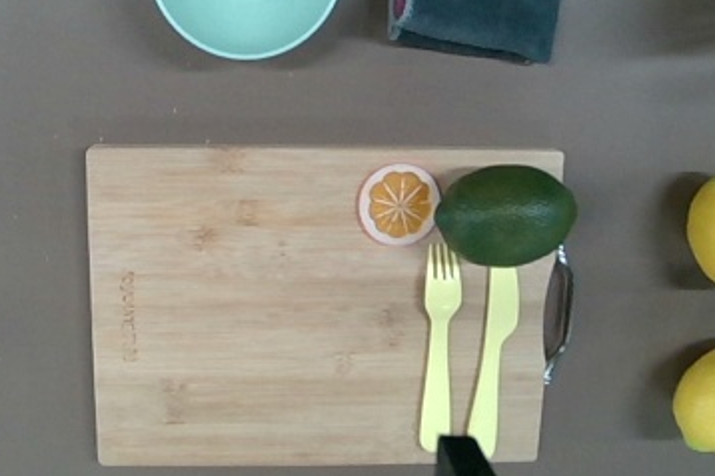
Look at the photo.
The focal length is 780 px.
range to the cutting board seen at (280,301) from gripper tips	39 centimeters.
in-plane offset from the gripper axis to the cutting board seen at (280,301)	2 centimeters right, 8 centimeters down.
